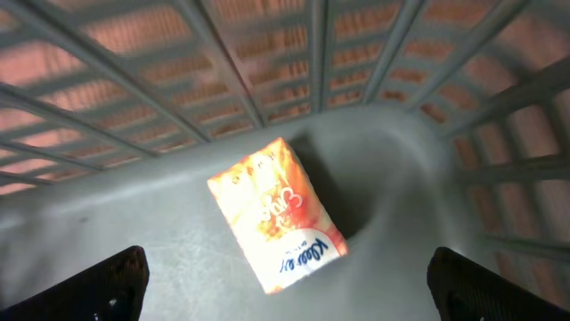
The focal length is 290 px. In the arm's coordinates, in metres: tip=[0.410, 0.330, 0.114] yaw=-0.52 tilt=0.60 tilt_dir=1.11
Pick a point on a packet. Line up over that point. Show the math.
Packet: pixel (289, 237)
Spot straight below the gripper: (289, 239)
Error right in the image ≈ 0.000 m
Error up in the image ≈ 0.001 m
Image right, in the arm's axes = (cos(yaw), sin(yaw)) = (cos(-0.52), sin(-0.52)) = (0.868, -0.497)
Image up, in the arm's axes = (-sin(yaw), cos(yaw)) = (0.497, 0.868)
Move = error right · image right + error up · image up = 0.000 · (0.868, -0.497) + 0.001 · (0.497, 0.868) = (0.000, 0.001) m
New position = tip + move = (0.410, 0.330) + (0.000, 0.001) = (0.410, 0.331) m
Distance to move = √(0.000² + 0.001²) = 0.001 m
Already lined up (within 0.02 m)? 0.001 < 0.02, so yes
